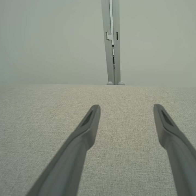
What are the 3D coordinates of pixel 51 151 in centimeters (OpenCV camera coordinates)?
(-7.5, 8.9, 23.7)

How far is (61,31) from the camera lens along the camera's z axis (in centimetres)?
67.5

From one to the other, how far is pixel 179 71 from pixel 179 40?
0.148 metres

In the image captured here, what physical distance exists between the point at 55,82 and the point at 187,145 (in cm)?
82.9

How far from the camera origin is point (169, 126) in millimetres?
76

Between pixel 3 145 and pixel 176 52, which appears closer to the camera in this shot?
pixel 3 145

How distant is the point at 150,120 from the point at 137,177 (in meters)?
0.123

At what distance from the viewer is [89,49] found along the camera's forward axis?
0.688 meters

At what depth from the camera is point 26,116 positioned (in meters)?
0.326

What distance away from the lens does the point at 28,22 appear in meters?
0.692

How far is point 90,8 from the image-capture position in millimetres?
594

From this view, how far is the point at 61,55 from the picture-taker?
73.8 centimetres

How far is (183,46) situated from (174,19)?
129 millimetres

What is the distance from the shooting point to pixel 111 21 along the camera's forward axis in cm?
59.8

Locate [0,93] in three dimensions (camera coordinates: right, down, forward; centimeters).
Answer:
(-29.2, -1.2, 45.7)

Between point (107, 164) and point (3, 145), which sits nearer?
point (107, 164)

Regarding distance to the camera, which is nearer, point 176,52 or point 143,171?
point 143,171

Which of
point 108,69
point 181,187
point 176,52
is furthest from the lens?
point 108,69

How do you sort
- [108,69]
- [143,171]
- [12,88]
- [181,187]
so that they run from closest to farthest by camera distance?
[181,187]
[143,171]
[12,88]
[108,69]

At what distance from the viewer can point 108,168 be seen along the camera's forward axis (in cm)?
19.8

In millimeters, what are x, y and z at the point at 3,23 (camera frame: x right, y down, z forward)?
(-460, -369, 722)

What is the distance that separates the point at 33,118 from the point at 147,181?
10.16 inches

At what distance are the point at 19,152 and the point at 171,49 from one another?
661mm
